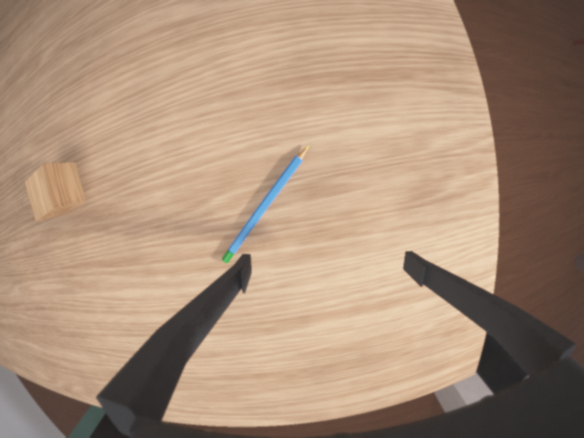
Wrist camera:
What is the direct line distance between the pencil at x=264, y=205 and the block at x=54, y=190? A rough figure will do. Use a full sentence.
A straight line from the pencil at x=264, y=205 to the block at x=54, y=190 would be 8 inches long.

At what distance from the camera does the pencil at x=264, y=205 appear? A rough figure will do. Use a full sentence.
The estimated depth of the pencil at x=264, y=205 from the camera is 8 inches.

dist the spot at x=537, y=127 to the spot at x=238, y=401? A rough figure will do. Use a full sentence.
The real-world distance between the spot at x=537, y=127 and the spot at x=238, y=401 is approximately 80 inches.

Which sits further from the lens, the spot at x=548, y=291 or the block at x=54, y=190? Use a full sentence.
Of the block at x=54, y=190 and the spot at x=548, y=291, the camera is farther from the spot at x=548, y=291.

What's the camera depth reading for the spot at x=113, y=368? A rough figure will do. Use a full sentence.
The distance from the camera to the spot at x=113, y=368 is 10 inches.

